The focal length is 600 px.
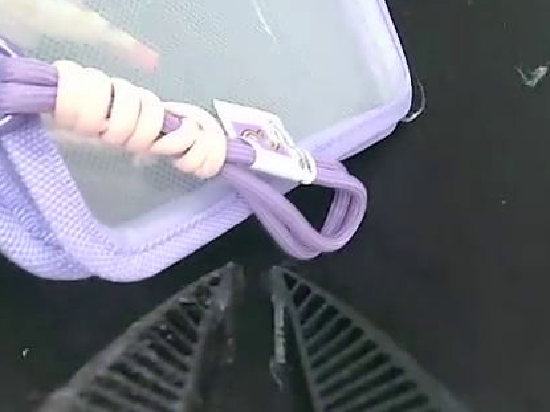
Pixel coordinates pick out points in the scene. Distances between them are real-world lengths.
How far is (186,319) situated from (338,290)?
5.75 inches

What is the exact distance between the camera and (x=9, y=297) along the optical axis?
0.664ft

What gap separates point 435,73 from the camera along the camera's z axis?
0.967ft

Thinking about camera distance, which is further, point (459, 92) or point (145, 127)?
point (459, 92)

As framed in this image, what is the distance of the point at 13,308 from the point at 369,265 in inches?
5.38

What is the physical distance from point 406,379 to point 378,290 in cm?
16.6

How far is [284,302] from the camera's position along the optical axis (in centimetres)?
12.1

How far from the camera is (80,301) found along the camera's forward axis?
0.689 feet

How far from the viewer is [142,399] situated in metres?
0.091

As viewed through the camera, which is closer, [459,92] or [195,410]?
[195,410]

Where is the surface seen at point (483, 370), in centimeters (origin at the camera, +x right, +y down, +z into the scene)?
(9.5, 7.5, 26.8)

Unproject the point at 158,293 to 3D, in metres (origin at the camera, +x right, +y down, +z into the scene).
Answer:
(-0.042, 0.032, 0.220)

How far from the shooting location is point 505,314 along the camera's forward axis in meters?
0.280

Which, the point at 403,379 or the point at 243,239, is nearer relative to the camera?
the point at 403,379

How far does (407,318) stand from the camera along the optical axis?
0.847 feet

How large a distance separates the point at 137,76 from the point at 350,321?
0.146 meters

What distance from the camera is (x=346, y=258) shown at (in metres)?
0.253
